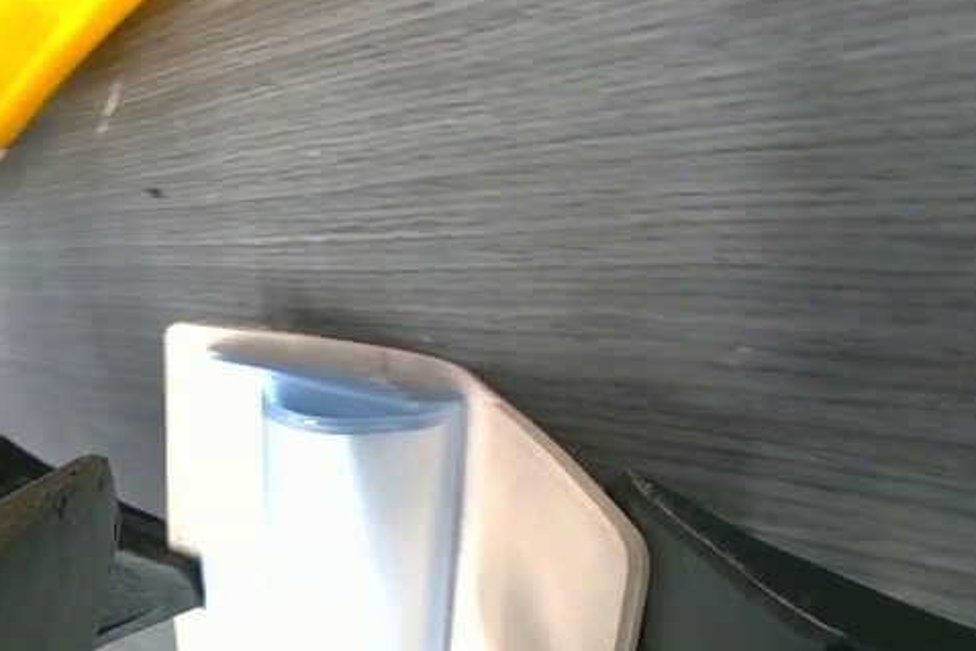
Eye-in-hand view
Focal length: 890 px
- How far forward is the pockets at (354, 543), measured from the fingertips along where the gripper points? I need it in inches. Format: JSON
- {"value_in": 0.4}
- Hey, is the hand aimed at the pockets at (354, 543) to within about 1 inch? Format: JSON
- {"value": false}
